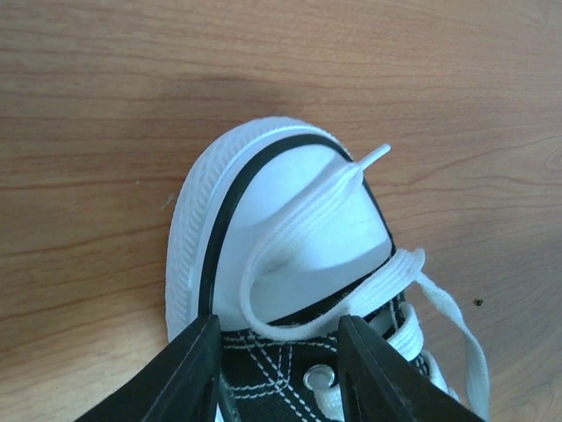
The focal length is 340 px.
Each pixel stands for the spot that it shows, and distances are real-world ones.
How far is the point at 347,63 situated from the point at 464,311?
16.4 centimetres

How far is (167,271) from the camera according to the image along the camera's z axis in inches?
4.20

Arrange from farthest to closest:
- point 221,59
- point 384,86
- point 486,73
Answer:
point 486,73 > point 384,86 > point 221,59

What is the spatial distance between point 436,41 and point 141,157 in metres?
0.19

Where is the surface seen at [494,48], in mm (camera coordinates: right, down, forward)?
(152, -114, 237)

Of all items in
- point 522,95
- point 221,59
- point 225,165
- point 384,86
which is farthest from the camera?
point 522,95

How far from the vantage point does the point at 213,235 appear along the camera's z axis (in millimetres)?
94

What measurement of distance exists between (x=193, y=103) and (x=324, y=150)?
5.5cm

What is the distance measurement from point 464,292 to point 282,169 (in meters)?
0.17

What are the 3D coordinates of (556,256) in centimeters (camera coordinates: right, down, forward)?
(22.9, 3.6, 28.0)

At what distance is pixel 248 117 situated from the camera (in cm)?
13.9

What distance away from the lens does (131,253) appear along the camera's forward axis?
0.12 meters

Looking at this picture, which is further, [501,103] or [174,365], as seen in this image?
[501,103]

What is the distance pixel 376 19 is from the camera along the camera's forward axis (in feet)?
0.58

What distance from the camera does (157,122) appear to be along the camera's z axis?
0.12 m

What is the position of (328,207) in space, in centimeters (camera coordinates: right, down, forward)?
(1.5, -0.1, 10.0)

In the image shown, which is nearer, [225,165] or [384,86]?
[225,165]

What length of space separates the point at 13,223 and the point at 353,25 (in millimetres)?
166

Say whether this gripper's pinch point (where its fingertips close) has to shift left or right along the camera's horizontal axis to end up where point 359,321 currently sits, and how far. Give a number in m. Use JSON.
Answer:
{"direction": "right", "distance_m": 0.020}

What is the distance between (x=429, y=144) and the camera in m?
0.20

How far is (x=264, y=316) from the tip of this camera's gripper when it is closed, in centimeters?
0.7

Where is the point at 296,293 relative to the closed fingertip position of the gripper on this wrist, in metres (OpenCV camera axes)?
(0.005, -0.011, 0.004)

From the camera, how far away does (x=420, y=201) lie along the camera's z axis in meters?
0.19

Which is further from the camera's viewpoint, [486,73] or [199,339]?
[486,73]

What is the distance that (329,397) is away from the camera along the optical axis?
0.318 ft

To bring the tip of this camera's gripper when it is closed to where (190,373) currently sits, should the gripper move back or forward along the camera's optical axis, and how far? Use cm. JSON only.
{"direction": "back", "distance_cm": 2.4}

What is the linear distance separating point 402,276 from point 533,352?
0.23 meters
